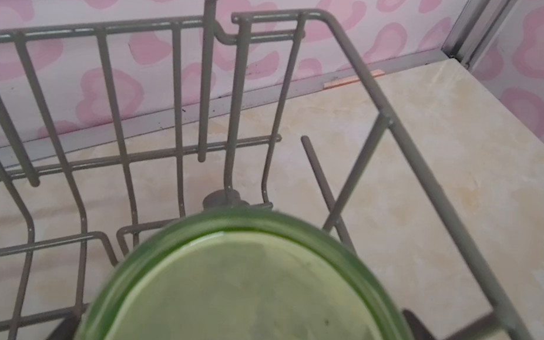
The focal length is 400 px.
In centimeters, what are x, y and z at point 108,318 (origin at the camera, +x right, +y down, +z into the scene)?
(-3.1, 2.6, 7.6)

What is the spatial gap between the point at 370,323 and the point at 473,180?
0.31 m

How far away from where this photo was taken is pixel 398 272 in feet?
0.97

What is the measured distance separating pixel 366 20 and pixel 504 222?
20.7cm

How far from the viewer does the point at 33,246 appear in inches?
8.33

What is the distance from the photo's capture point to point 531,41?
440mm

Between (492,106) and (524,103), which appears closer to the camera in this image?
(492,106)

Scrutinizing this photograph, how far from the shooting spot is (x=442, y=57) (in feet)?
1.56

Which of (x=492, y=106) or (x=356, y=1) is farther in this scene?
(x=492, y=106)

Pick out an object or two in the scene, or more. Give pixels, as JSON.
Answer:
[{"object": "upside-down yellow-green cup", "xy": [245, 296]}]

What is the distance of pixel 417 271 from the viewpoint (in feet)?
0.99

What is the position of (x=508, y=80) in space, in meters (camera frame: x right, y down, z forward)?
(0.270, -0.100, 0.474)

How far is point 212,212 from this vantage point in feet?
0.29

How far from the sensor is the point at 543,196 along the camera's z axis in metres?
0.36

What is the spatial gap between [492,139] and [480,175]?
0.05m

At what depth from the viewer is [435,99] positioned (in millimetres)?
407

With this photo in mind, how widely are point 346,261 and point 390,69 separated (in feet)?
1.30

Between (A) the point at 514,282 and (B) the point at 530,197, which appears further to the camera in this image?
(B) the point at 530,197
